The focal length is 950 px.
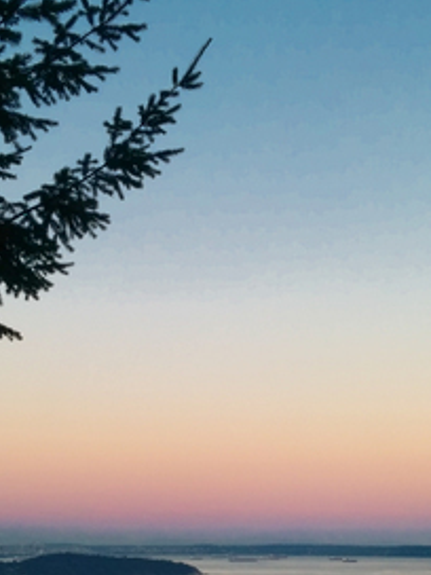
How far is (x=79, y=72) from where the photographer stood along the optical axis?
6564mm

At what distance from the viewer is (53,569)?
28.0m

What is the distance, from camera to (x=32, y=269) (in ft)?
20.2

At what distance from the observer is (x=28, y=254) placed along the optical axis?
6.10 meters

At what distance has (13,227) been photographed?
604 centimetres
